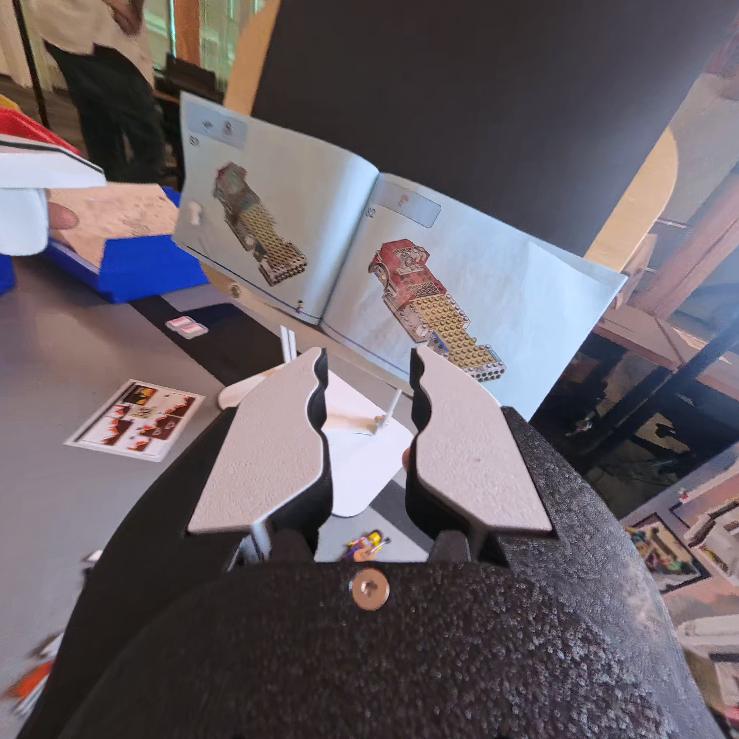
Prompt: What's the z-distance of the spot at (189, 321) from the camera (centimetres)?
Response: 47.6 centimetres

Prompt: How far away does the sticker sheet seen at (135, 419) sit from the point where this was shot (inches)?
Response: 13.0 inches

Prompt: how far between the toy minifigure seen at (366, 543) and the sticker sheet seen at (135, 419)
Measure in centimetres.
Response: 27.2 centimetres

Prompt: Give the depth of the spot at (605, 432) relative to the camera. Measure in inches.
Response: 65.0 inches

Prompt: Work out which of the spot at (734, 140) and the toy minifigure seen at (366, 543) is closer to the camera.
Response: The toy minifigure seen at (366, 543)

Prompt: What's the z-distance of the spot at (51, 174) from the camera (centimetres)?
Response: 18.1 centimetres

